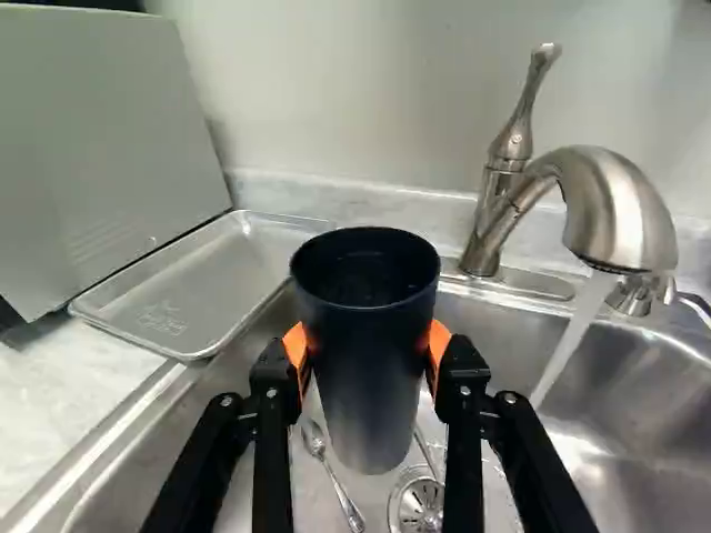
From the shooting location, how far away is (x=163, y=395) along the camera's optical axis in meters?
0.255

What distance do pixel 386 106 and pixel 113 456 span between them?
51.8 centimetres

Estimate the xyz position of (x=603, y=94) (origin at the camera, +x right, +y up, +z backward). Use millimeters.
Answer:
(300, 230, -324)

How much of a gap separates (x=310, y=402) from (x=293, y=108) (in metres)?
0.506

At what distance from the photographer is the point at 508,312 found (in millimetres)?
362

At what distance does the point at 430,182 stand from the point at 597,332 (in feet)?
1.051

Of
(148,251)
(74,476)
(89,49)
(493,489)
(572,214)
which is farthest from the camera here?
(148,251)

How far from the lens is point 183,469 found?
0.092 meters

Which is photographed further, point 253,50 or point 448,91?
point 253,50

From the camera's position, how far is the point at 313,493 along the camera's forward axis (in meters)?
0.364

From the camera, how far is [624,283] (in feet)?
1.119

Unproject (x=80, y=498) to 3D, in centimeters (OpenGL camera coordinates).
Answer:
(-21.5, -16.7, -18.8)

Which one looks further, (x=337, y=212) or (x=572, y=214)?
(x=337, y=212)

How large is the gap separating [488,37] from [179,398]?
0.547 meters

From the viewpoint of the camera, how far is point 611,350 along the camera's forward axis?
0.338m

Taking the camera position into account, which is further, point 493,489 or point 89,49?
point 493,489

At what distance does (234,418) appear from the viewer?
114 mm

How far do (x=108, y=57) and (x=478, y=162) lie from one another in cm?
50.7

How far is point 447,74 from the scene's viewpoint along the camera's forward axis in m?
0.365

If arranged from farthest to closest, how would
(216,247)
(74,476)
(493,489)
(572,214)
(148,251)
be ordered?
(216,247) → (148,251) → (493,489) → (74,476) → (572,214)

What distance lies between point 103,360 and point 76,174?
22.1cm

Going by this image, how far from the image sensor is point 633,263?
0.425 feet

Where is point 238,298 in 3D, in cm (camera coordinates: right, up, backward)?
(-17.5, -2.9, -36.4)
